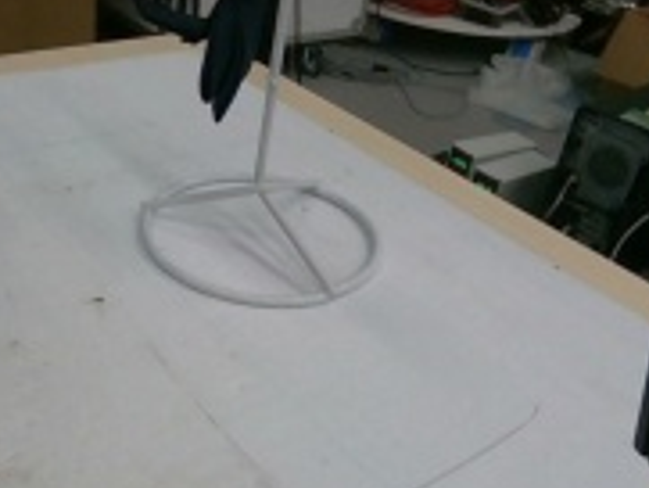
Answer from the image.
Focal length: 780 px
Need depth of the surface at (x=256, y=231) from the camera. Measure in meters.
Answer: Estimated at 0.453 m.
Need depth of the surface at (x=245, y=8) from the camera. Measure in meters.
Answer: Estimated at 0.324 m.
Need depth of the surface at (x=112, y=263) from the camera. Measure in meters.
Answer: Estimated at 0.401 m.
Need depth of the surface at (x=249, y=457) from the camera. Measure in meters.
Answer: Estimated at 0.304 m.
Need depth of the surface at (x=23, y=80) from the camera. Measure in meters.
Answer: Estimated at 0.591 m.
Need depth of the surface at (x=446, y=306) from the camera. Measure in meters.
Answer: Estimated at 0.418 m.
